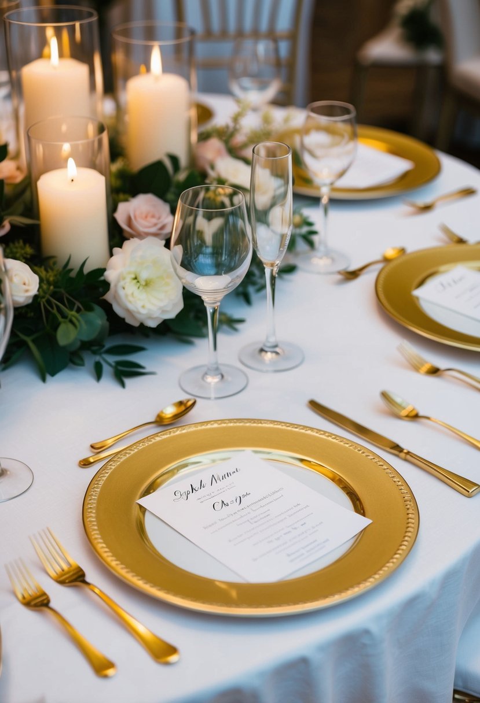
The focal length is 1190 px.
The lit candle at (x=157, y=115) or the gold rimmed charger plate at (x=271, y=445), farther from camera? lit candle
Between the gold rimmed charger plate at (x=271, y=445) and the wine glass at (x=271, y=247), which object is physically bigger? gold rimmed charger plate
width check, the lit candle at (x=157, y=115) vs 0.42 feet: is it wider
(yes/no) No.
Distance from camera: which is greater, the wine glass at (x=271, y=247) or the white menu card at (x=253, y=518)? wine glass
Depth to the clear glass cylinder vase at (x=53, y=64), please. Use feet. 5
